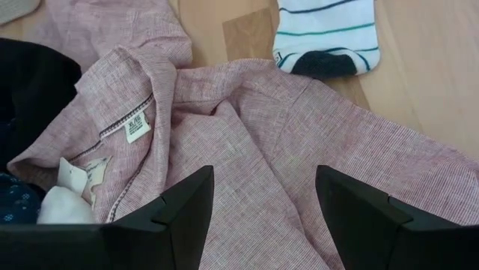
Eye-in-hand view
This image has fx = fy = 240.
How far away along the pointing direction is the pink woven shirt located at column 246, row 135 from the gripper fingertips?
0.069 m
